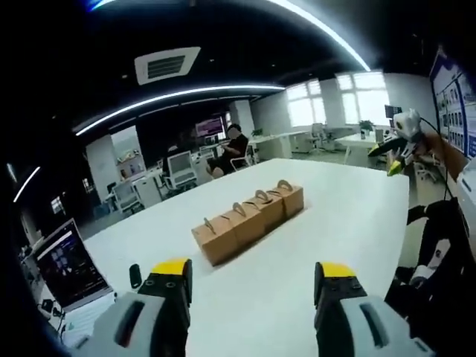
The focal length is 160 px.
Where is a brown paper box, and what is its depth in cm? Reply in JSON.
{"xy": [270, 204], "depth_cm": 47.6}
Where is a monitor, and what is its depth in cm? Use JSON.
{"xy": [209, 128], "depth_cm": 305.0}
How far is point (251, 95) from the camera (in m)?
5.152
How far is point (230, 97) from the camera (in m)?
5.171
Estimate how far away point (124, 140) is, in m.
2.755
